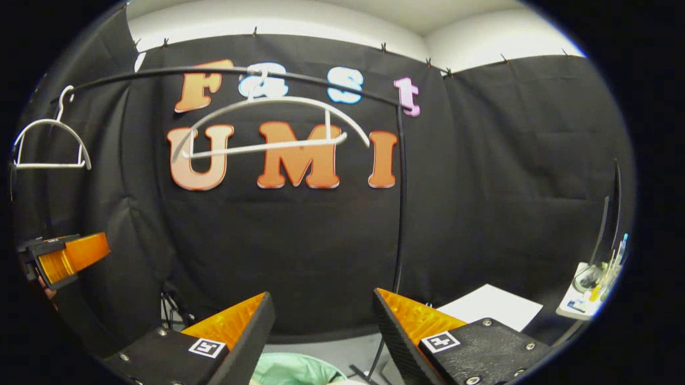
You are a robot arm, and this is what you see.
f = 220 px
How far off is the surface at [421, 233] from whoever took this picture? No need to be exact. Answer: 128 cm
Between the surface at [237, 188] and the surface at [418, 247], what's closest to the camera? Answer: the surface at [237, 188]
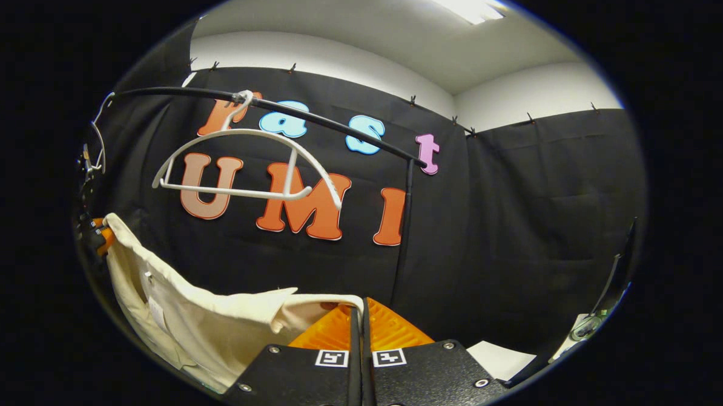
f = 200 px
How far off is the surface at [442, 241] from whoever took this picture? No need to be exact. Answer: 115 cm
